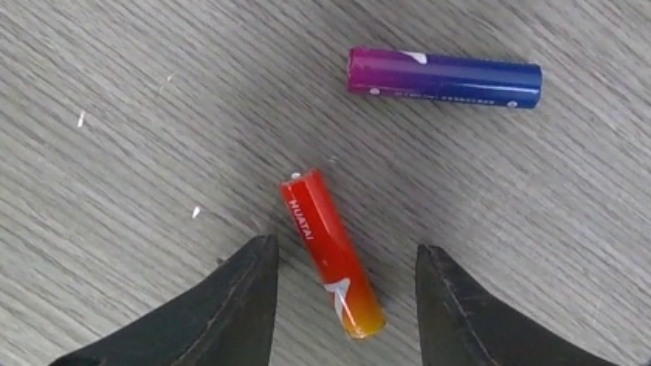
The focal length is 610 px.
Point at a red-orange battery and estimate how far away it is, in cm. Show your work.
Position in the image: (307, 194)
Opposite edges: (297, 175), (369, 335)
Size in pixels = √((369 − 297)² + (335 − 175)²) = 175 px
Real size ≈ 4.2 cm
Depth = focal length × real size ÷ size in pixels = 610 × 4.2 ÷ 175 = 14.6 cm
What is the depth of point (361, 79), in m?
0.132
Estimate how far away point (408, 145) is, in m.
0.144
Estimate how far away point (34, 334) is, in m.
0.156
